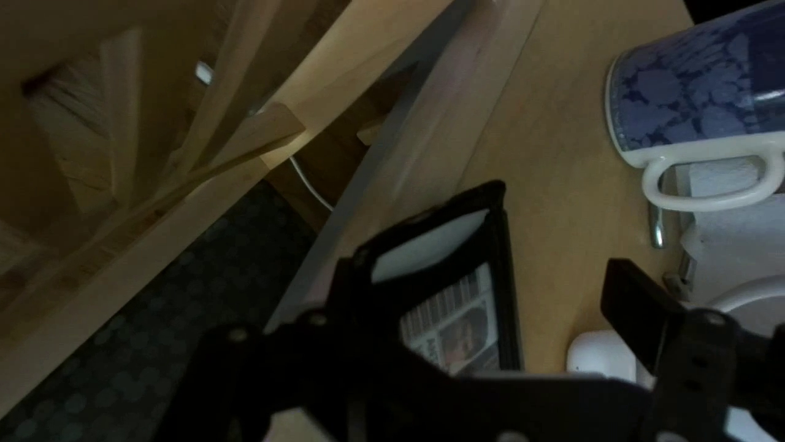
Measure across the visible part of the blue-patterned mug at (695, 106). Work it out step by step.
Physical size ≈ 10.4 cm
Opposite edges: (695, 26), (695, 210)
Size in pixels = 210 − 26 = 184 px
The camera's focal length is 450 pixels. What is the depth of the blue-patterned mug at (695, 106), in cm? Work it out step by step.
Distance from the camera = focal length × physical size ÷ size in pixels = 450 × 10.4 ÷ 184 = 25.4 cm
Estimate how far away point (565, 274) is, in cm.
25.4
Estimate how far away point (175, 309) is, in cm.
41.6
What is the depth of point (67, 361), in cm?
37.0
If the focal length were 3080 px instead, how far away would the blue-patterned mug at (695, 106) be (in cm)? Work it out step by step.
Distance from the camera = focal length × physical size ÷ size in pixels = 3080 × 10.4 ÷ 184 = 174.1 cm
